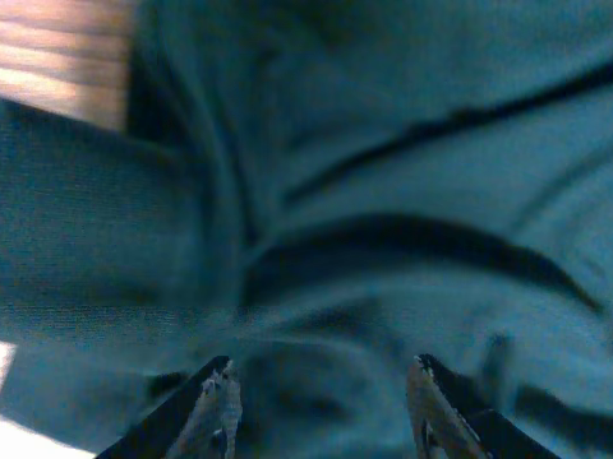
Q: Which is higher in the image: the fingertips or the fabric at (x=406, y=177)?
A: the fabric at (x=406, y=177)
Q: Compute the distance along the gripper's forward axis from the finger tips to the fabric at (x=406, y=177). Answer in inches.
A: 4.5 in
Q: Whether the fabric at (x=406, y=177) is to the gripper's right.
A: yes
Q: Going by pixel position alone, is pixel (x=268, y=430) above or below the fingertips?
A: below
